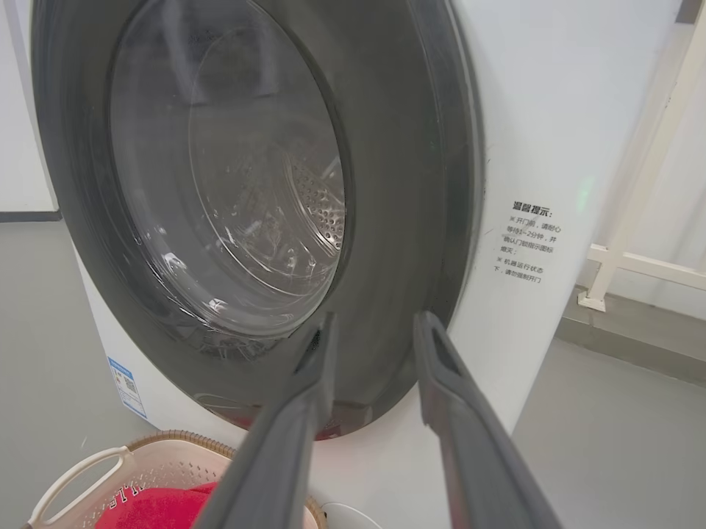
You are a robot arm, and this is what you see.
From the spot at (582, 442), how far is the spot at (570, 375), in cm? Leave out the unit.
18.5
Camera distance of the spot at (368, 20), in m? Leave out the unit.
0.170
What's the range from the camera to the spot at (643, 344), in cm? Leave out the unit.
85.6
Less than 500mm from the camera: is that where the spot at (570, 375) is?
No
